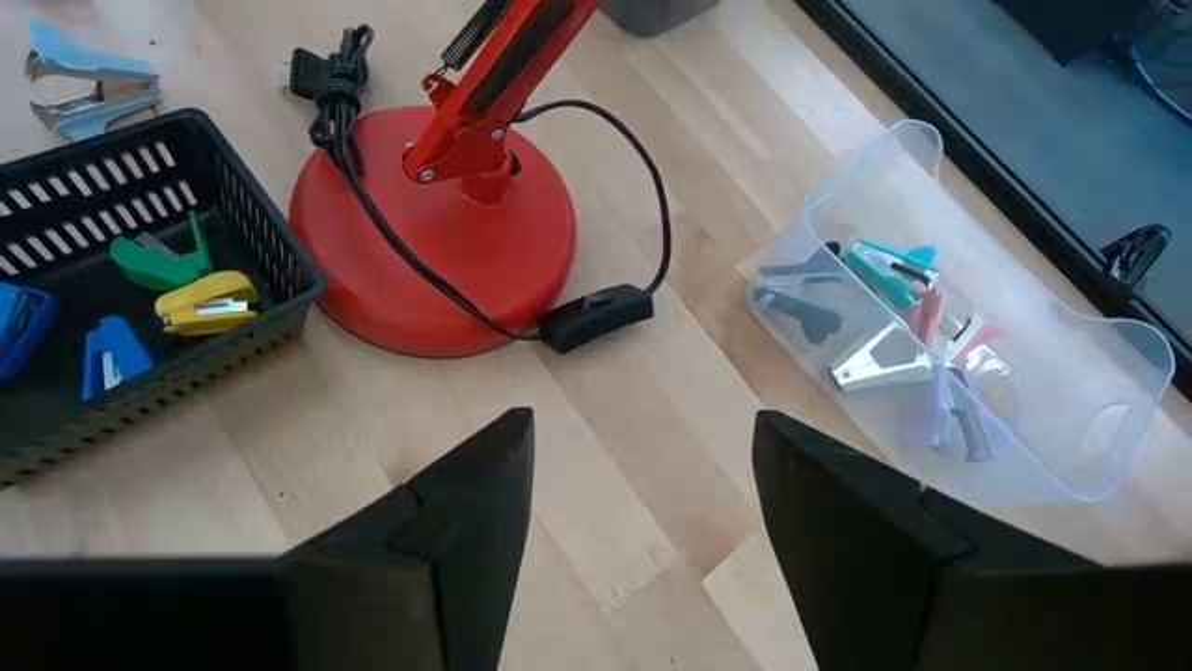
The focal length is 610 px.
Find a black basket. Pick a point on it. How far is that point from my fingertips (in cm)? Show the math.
Where the fingertips would meet: pixel (652, 438), depth ≈ 10.9 cm
Black basket: pixel (118, 185), depth ≈ 26.7 cm
Ahead = object depth − fingertip depth = 26.7 − 10.9 = 15.8 cm
Right of the fingertips ≈ -22.3 cm
Down from the fingertips ≈ -8.5 cm
Straight-line distance = √(ahead² + right² + down²) = √(15.8² + (-22.3)² + (-8.5)²) = 28.6 cm
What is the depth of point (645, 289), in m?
0.330
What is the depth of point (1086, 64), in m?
2.389
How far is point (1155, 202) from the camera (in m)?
2.097
